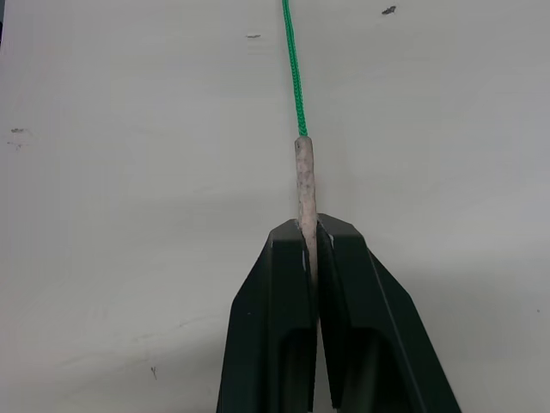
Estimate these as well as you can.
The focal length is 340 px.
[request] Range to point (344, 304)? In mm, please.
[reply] Approx. 63 millimeters
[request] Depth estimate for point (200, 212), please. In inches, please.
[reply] Approx. 4.3 inches
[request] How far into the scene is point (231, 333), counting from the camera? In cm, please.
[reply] Approx. 6.2 centimeters
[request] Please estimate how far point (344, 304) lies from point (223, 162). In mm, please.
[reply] Approx. 69 millimeters
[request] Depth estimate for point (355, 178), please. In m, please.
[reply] Approx. 0.113 meters
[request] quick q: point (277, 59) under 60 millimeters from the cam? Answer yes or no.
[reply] No
